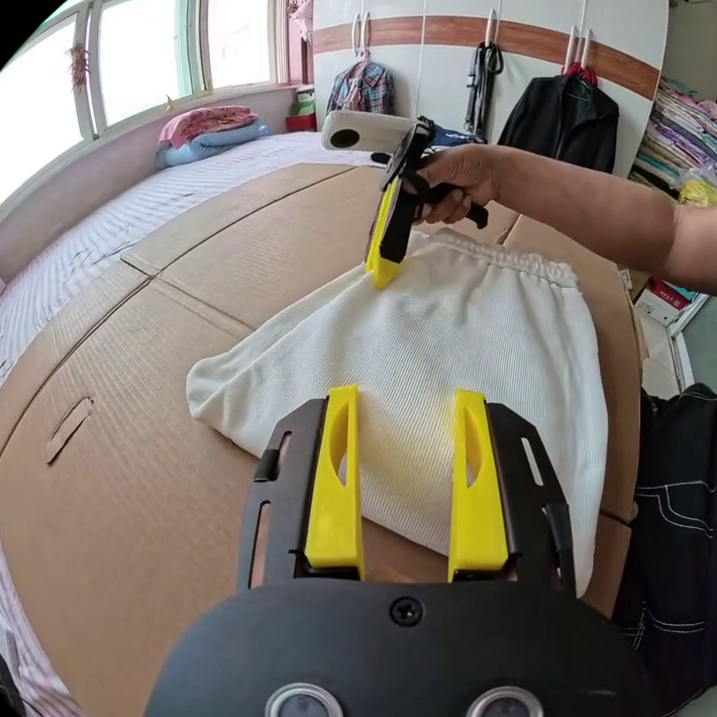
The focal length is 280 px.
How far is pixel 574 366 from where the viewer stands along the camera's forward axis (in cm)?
26.9

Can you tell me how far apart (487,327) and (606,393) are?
0.693 feet

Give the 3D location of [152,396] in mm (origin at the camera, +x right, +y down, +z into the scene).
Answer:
(-293, 44, 347)

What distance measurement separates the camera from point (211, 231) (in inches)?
27.10

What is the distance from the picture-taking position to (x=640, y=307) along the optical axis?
6.269 feet

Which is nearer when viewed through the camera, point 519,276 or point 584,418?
point 584,418

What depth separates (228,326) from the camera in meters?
0.42

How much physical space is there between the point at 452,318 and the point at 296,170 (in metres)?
1.12

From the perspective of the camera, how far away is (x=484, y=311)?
1.058ft

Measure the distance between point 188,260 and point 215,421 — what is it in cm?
49.3

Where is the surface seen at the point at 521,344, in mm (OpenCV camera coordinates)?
(181, -19, 285)

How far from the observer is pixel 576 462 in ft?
0.66

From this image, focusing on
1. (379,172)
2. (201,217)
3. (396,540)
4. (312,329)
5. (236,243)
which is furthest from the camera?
(379,172)

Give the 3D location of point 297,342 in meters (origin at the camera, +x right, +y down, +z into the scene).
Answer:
(-0.069, -0.018, 0.318)

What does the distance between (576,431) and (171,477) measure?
43.8 centimetres

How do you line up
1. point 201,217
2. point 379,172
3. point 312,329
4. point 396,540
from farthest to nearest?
point 379,172 → point 201,217 → point 312,329 → point 396,540

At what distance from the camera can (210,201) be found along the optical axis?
2.928 ft

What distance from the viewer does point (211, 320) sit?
0.43 m

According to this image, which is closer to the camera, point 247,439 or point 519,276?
point 247,439

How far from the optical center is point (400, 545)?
21.1cm

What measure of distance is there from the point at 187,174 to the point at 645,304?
402.1 centimetres

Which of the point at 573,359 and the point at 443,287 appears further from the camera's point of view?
the point at 443,287

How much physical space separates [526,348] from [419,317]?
12.6 cm
